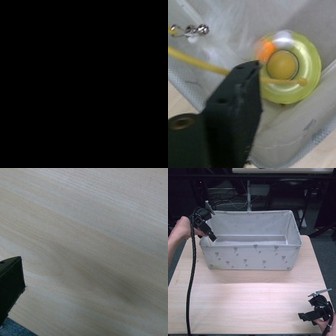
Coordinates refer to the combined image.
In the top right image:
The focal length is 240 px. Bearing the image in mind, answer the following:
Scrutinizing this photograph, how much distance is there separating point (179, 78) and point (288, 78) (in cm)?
15.8

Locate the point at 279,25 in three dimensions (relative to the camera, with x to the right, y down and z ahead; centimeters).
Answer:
(3.8, -8.1, 32.4)

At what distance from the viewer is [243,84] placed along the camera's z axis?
0.289ft

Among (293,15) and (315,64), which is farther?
(293,15)

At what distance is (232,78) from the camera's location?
0.307 feet

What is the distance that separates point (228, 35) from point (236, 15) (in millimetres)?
29

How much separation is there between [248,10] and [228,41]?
0.050m

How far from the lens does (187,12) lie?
0.342 metres

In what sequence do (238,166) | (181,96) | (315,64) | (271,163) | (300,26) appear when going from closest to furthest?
(238,166) → (271,163) → (315,64) → (300,26) → (181,96)

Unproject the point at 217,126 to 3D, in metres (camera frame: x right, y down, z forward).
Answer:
(-0.010, 0.013, 0.077)

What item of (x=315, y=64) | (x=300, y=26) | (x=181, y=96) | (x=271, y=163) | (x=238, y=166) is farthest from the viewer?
(x=181, y=96)

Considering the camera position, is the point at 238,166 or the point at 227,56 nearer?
the point at 238,166

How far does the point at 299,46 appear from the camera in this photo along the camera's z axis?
0.904ft

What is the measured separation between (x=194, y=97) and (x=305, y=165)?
0.783ft

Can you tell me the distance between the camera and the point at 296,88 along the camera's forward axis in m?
0.278

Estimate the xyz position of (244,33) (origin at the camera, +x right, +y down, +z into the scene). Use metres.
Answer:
(-0.009, -0.070, 0.335)

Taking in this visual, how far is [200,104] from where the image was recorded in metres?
0.144

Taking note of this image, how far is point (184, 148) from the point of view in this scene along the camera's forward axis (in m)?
0.065

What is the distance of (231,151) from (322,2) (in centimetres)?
28.4

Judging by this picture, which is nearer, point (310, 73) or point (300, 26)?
point (310, 73)

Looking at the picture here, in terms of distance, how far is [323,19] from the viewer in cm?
31.0

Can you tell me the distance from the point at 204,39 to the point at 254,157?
0.225 metres

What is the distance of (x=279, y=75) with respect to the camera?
28.4 centimetres
